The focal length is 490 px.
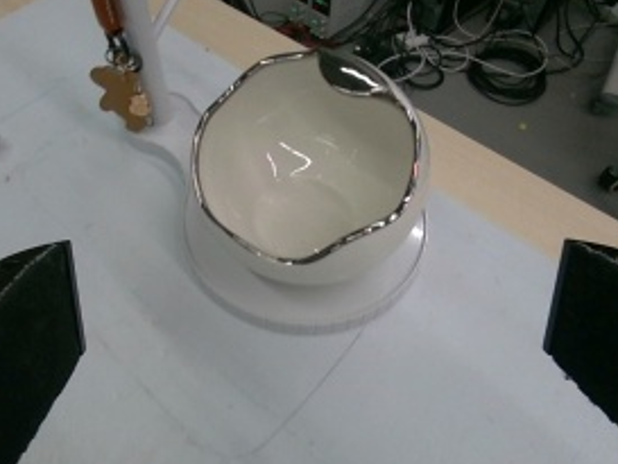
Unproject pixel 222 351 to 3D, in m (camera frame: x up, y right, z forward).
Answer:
(-0.072, -0.052, 0.292)

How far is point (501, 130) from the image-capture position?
1.33 metres

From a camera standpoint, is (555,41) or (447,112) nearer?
(447,112)

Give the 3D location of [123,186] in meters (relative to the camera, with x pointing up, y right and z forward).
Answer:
(0.034, -0.139, 0.356)

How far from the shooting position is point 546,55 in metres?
1.47

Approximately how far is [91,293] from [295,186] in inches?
6.00

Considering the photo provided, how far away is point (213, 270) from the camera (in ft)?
1.00

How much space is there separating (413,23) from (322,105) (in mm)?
1361

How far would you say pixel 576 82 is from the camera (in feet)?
4.76

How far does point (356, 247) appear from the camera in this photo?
246mm

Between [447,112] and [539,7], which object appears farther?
[539,7]

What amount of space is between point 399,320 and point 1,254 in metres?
0.27

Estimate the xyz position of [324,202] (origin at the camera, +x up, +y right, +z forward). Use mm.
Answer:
(20, 10, 336)

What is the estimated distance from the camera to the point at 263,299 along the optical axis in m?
0.30

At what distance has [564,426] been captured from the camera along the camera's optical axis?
28.5 cm

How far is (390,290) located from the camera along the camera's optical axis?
310mm

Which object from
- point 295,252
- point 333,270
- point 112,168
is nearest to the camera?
point 333,270

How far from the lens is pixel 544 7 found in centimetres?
146.9

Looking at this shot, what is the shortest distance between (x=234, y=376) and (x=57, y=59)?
0.34 m

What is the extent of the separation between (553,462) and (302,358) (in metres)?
0.14

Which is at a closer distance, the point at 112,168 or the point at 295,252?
the point at 295,252

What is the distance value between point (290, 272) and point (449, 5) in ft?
4.82

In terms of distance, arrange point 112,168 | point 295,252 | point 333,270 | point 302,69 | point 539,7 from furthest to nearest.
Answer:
point 539,7
point 112,168
point 295,252
point 302,69
point 333,270
